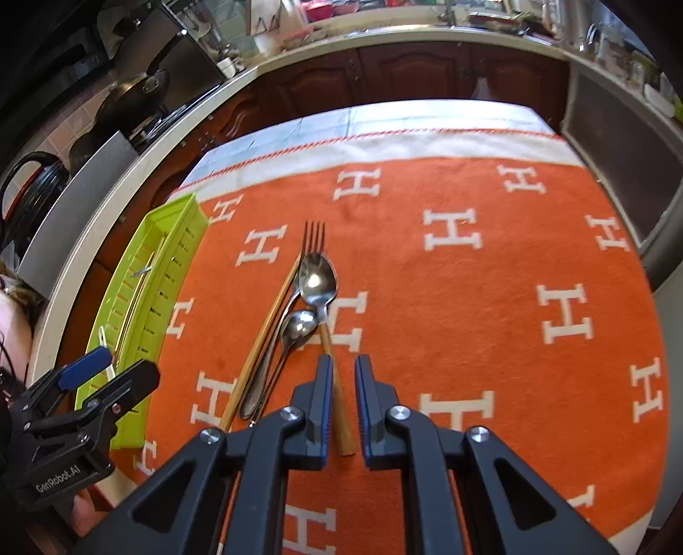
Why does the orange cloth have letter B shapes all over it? The pale shapes on the orange cloth look like the letter H, not B.
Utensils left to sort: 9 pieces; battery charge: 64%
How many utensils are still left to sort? There are 9 pieces left to sort.
how much farther is point (396, 97) compared to point (494, 424) About 576 millimetres.
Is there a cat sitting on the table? No, there isn't.
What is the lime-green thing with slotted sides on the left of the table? A plastic basket
Check if the wooden handle at (339, 406) is closer to camera than the wooden-handled spoon at (318, 281). Yes.
